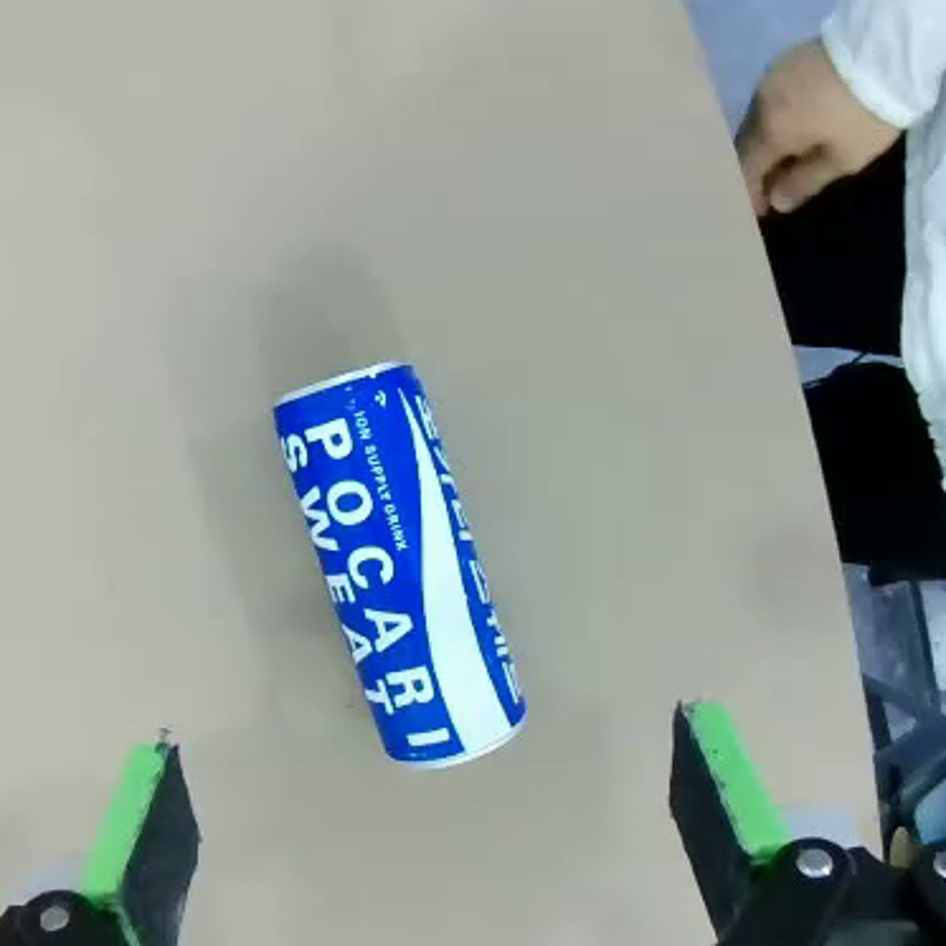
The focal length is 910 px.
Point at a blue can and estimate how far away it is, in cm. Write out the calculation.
Location: (376, 488)
Edges: (340, 378), (464, 759)
Apparent span = √((464 − 340)² + (759 − 378)²) = 401 px
Physical span ≈ 12.9 cm
Depth = focal length × physical span ÷ apparent span = 910 × 12.9 ÷ 401 = 29.3 cm
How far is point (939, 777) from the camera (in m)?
0.947
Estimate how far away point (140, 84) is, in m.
0.314
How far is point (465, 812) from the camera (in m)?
0.340
